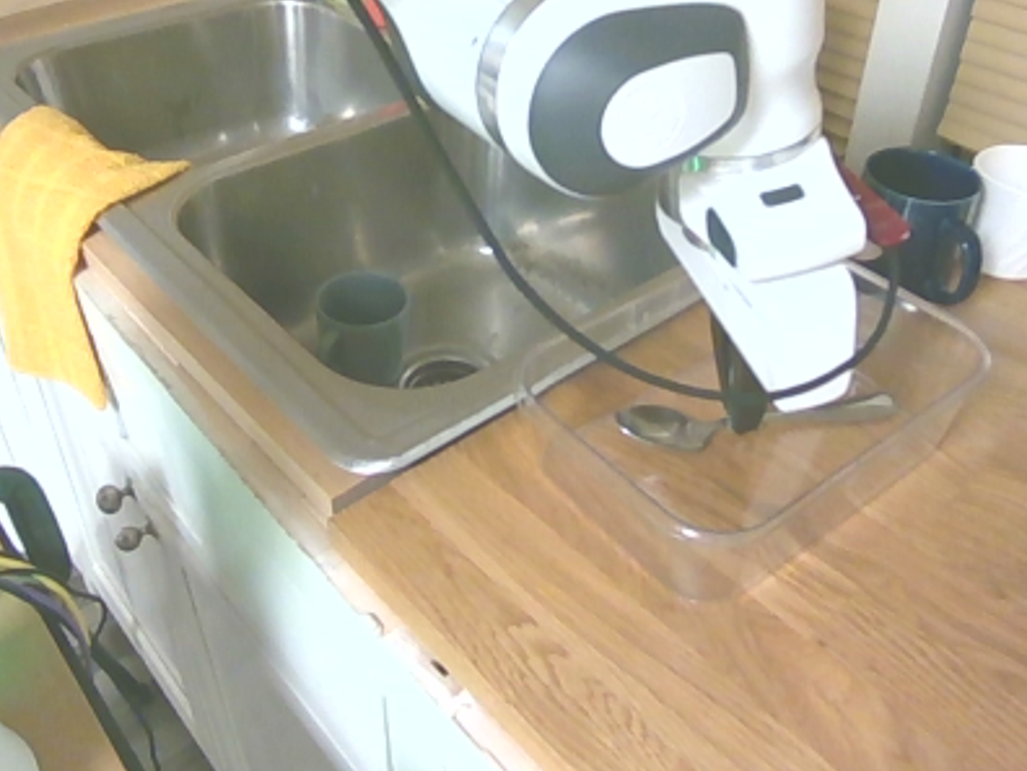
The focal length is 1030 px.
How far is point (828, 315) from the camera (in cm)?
48.9
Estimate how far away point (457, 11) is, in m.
0.482
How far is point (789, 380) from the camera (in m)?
0.501
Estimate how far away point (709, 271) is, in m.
0.580
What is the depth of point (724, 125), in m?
0.454
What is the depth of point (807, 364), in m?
0.497
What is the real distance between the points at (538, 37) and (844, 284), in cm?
19.0
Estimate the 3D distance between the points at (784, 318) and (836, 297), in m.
0.027
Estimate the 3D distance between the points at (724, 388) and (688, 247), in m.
0.093
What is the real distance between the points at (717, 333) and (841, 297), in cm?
13.9
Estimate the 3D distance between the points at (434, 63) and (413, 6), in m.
0.031
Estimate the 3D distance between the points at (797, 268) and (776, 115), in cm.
7.4
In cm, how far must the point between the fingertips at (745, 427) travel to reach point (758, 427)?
1.1
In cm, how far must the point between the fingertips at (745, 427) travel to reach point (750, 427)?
1.1
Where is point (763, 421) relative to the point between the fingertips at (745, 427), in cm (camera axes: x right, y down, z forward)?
0.8, -0.5, -1.2
